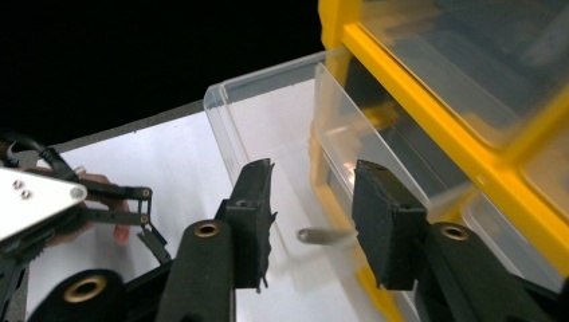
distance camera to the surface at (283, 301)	0.290 meters.
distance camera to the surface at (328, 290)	0.296 meters.
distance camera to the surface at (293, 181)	0.373 meters.
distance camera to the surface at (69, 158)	0.400 meters.
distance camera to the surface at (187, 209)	0.353 meters.
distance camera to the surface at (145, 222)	0.244 meters.
